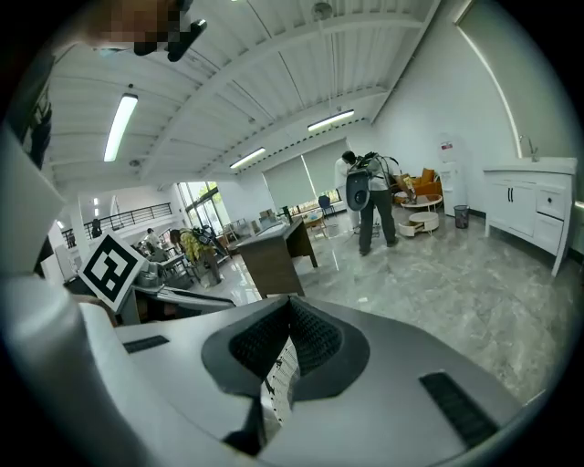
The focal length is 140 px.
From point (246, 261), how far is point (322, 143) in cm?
444.8

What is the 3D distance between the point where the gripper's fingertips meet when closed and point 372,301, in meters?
1.22

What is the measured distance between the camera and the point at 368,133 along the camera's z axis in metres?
3.56

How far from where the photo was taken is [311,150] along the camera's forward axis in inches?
166.00

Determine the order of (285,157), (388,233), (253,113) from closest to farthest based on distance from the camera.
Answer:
1. (388,233)
2. (253,113)
3. (285,157)

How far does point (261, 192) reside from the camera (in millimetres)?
4866

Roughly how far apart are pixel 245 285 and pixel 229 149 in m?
3.40

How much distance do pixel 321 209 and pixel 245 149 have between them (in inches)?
117.32

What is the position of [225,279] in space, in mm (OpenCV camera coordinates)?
(-1347, 974, 2573)

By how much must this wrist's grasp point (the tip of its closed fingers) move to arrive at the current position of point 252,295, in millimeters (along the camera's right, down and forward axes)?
(-527, 811, 1613)

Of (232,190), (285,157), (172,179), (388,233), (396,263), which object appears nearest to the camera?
(396,263)

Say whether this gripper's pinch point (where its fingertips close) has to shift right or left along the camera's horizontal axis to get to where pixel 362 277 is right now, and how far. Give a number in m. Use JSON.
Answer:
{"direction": "right", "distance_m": 0.740}

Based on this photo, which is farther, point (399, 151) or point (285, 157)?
point (285, 157)

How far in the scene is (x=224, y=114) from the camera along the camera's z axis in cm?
188.2

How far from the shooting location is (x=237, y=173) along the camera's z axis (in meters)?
4.91

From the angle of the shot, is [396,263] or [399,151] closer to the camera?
[396,263]

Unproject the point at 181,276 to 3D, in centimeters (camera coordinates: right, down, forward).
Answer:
(-259.0, 105.5, 263.6)

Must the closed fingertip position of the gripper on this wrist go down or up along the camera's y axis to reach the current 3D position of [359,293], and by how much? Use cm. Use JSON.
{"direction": "down", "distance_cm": 51.1}

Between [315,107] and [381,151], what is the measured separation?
262.1 cm

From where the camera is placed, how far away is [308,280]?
1633 millimetres

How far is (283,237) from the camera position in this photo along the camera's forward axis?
1.06 metres

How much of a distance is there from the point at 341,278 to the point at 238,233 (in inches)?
184.50

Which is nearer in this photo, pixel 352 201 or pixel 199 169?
pixel 352 201

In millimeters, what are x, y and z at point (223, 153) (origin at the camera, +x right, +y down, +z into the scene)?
(-1886, -2138, 3259)

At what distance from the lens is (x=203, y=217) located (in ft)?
16.02

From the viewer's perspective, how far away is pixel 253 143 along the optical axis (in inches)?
120.58

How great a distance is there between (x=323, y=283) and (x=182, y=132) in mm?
3351
